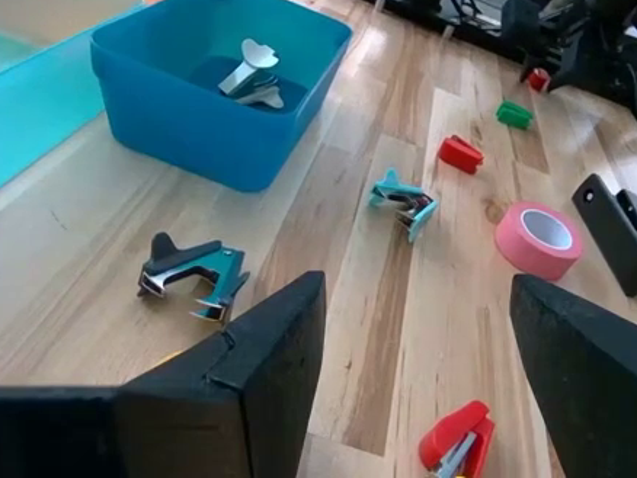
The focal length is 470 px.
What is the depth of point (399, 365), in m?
0.256
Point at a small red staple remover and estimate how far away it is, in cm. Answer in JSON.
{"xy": [457, 440], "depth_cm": 21.7}
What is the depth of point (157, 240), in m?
0.239
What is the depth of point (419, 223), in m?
0.327
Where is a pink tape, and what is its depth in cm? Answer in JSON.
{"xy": [538, 240], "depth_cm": 34.3}
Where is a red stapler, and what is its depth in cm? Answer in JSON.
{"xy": [460, 156], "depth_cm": 42.0}
